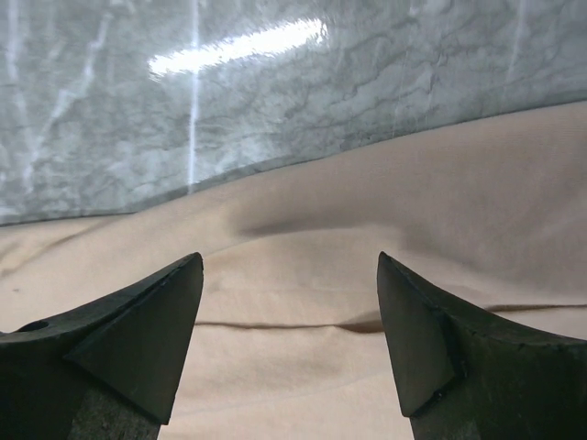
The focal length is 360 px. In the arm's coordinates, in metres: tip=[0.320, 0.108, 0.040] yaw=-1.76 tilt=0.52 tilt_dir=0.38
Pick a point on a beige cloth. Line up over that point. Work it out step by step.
Beige cloth: pixel (475, 203)
Going straight down, the gripper lands at: (310, 229)
Gap right in the picture ≈ 0.071 m
Gap up in the picture ≈ 0.022 m
Picture right, in the arm's axes = (cos(yaw), sin(yaw)) = (cos(-1.76), sin(-1.76)) = (-0.188, -0.982)
Picture up, in the arm's axes = (-sin(yaw), cos(yaw)) = (0.982, -0.188)
Move = gap right × picture right + gap up × picture up = 0.071 × (-0.188, -0.982) + 0.022 × (0.982, -0.188) = (0.008, -0.074) m
Target = tip + move = (0.320, 0.108) + (0.008, -0.074) = (0.328, 0.034) m
Distance to move = √(0.008² + (-0.074)²) = 0.074 m
Lined up to begin with (within 0.02 m)? 0.074 ≥ 0.02, so no
